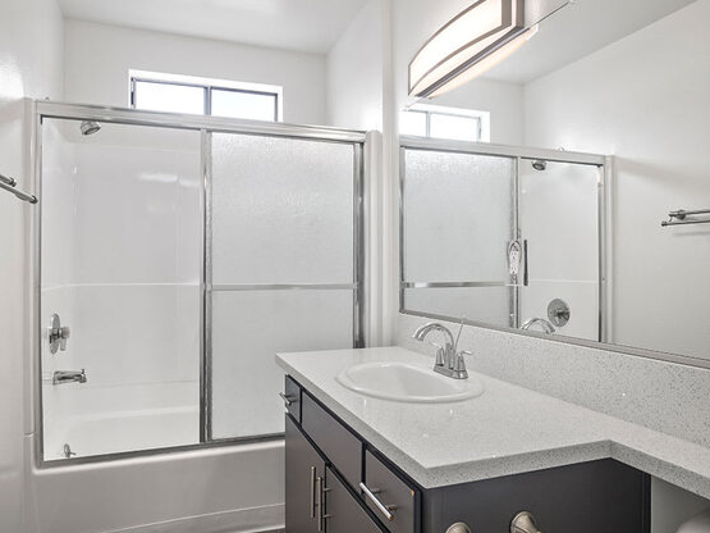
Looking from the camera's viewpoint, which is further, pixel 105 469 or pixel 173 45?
pixel 173 45

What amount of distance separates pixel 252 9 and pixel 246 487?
2.54m

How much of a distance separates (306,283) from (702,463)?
182cm

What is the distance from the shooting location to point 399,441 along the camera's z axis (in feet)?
3.43

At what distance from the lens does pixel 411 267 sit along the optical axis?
2.30m

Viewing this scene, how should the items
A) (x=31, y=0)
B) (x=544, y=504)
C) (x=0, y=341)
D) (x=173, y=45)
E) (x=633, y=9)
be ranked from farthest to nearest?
(x=173, y=45) > (x=31, y=0) > (x=0, y=341) > (x=633, y=9) > (x=544, y=504)

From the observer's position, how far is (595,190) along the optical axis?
1309 mm

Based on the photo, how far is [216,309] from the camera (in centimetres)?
234

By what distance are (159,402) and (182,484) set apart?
0.96m

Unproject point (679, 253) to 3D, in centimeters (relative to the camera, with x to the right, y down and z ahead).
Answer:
(72, -3, 108)

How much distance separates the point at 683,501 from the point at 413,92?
1.76 meters

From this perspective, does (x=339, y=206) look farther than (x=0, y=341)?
Yes

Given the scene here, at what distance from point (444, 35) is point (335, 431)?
59.1 inches

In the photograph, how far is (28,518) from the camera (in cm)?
202

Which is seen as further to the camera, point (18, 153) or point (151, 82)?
point (151, 82)

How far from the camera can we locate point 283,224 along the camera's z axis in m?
2.45

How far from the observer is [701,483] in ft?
2.84

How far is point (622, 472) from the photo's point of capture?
42.2 inches

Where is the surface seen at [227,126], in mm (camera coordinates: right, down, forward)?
(-600, -658, 2339)

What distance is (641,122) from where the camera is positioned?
117 centimetres

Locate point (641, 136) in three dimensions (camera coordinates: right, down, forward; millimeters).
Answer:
(689, -312, 1177)

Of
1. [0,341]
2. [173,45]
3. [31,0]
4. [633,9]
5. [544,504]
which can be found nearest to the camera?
[544,504]

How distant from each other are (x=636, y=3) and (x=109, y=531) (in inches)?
104
